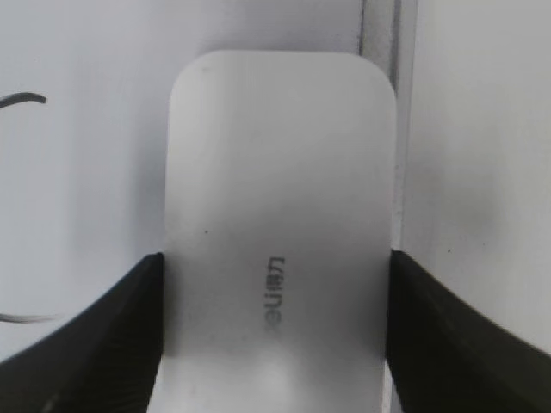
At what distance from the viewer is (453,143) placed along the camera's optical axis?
0.528ft

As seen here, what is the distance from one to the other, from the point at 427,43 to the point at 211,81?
0.304 ft

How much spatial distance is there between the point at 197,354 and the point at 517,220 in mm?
128

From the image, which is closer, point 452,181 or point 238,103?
point 238,103

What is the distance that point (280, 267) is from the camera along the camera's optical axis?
0.352ft

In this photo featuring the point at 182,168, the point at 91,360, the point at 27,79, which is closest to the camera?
the point at 91,360

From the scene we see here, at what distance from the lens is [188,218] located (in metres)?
0.108

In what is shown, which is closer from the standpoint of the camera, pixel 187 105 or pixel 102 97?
pixel 187 105

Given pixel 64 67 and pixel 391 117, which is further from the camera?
pixel 64 67

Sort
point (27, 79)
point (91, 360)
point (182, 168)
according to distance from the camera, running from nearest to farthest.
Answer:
point (91, 360), point (182, 168), point (27, 79)

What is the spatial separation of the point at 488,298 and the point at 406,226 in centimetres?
4.2

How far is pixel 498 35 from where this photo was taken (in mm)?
160

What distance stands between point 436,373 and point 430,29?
0.410 feet

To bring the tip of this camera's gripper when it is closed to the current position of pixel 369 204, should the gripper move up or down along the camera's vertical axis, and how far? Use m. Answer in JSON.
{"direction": "up", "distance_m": 0.022}

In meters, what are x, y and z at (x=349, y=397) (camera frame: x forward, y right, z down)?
(0.110, 0.018, 0.054)

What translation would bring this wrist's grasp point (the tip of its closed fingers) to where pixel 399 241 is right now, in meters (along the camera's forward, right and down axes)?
(0.037, 0.047, -0.006)

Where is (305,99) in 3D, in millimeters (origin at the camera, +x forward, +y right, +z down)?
(108, 7, -23)

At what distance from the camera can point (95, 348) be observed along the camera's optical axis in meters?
0.073

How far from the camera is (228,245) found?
0.107 m

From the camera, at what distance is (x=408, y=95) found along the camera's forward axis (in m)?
0.159

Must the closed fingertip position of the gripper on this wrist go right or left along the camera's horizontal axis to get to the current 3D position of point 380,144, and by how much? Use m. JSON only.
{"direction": "right", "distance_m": 0.028}

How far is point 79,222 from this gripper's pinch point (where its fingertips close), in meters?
0.080

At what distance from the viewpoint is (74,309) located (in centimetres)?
15.6

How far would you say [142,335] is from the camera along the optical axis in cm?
9.3

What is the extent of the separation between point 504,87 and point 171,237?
134mm

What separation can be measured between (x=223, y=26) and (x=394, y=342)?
118 mm

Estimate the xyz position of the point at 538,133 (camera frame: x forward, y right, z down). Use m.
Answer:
(0.161, 0.099, -0.022)
